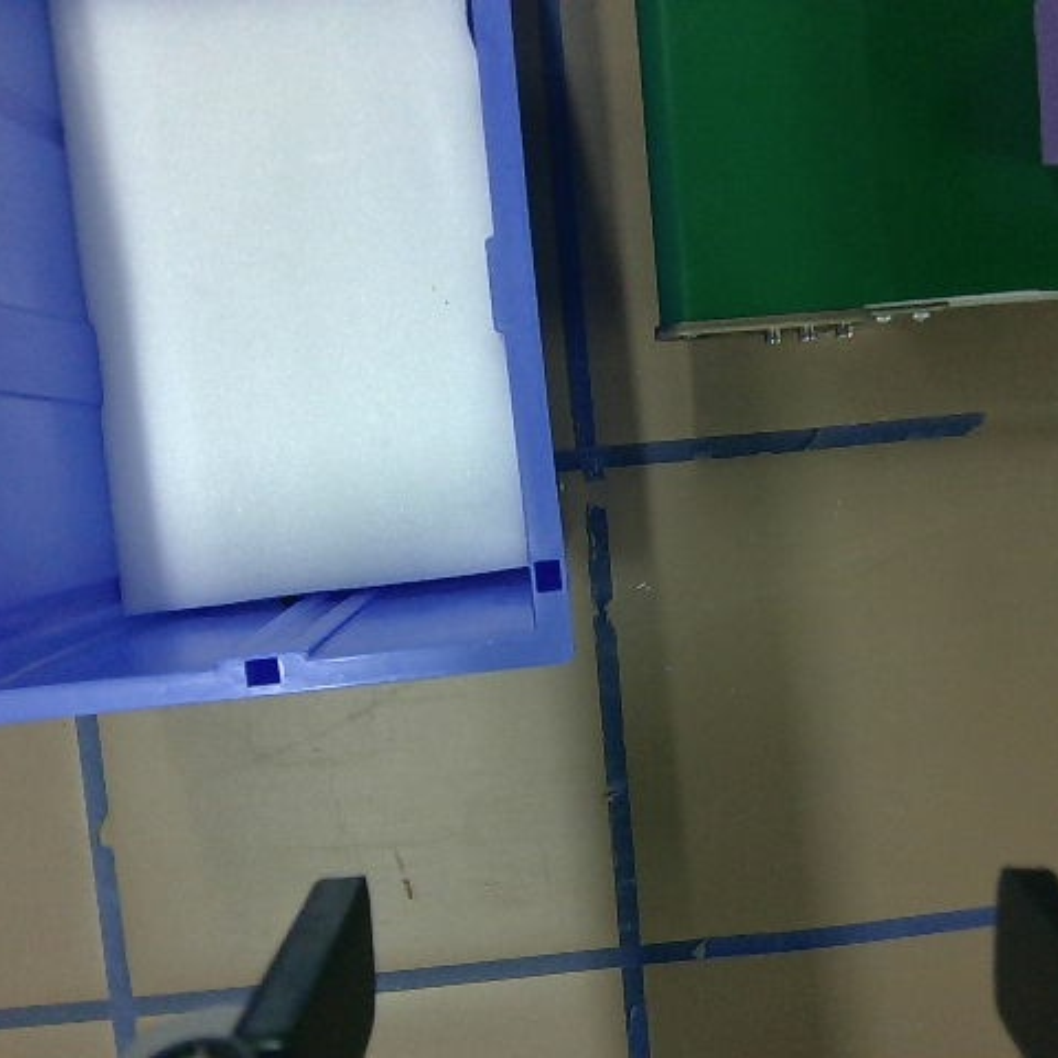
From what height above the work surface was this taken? 47.0 centimeters
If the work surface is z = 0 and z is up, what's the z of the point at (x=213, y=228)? 3.3 centimeters
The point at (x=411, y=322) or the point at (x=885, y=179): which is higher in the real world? The point at (x=885, y=179)
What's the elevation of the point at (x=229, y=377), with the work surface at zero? 3.4 centimeters
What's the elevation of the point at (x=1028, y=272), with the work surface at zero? 7.2 centimeters
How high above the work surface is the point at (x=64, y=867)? 0.0 centimeters
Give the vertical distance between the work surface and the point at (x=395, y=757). 0.0 centimeters
